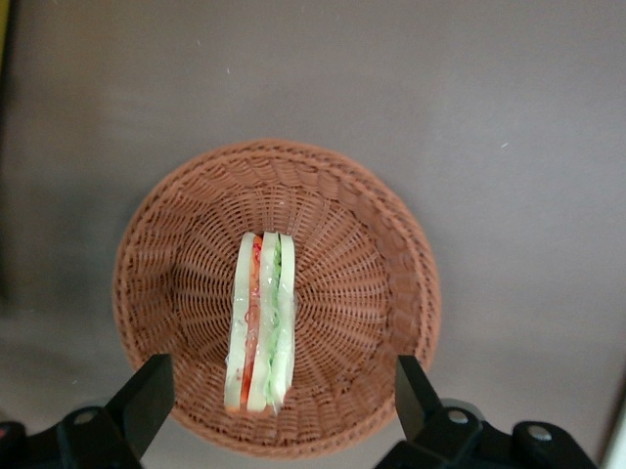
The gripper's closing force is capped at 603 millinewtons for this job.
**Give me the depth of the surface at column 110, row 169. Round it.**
38 cm.

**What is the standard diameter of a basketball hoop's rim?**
18 inches, about 46 cm

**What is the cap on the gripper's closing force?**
603 millinewtons

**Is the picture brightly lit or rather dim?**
Rather dim, with soft light.

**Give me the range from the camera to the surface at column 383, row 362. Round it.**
36 cm.

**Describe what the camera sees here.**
A round, brown woven basket sits on a plain grey surface, with a sandwich in clear wrapping inside it. The sandwich shows white bread with red and green fillings. Two black gripper fingers reach in from the bottom corners.

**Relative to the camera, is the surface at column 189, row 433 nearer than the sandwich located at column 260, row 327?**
No.

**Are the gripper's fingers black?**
Yes, they are black.

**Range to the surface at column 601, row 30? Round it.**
33 cm.

